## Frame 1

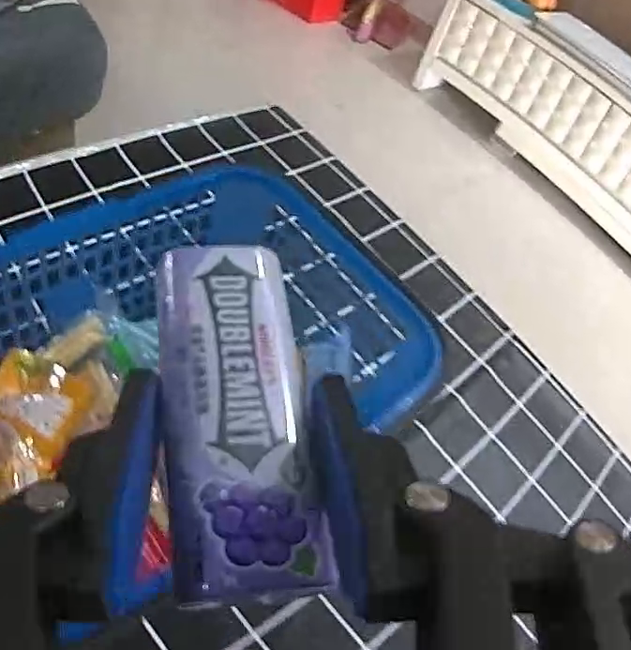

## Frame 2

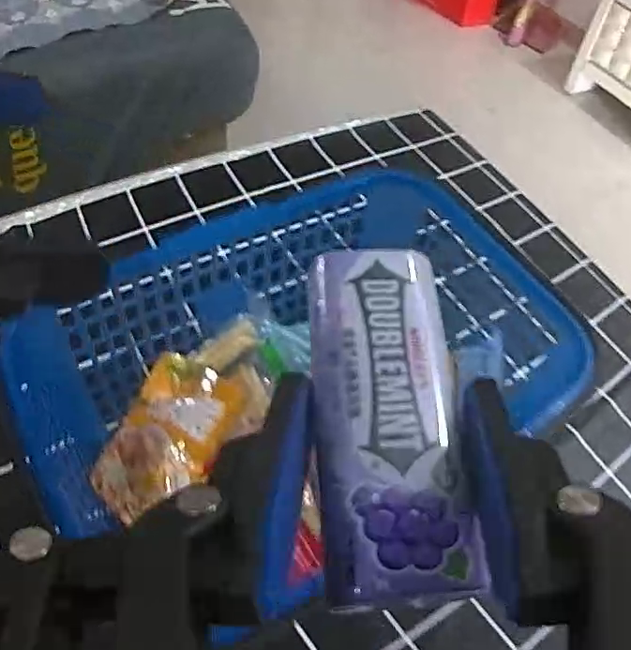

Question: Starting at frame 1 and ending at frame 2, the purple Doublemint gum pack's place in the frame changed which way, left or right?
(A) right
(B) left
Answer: A

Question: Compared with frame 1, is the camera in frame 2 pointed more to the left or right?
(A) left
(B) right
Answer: A

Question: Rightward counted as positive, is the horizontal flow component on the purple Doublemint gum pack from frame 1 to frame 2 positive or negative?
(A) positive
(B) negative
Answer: A

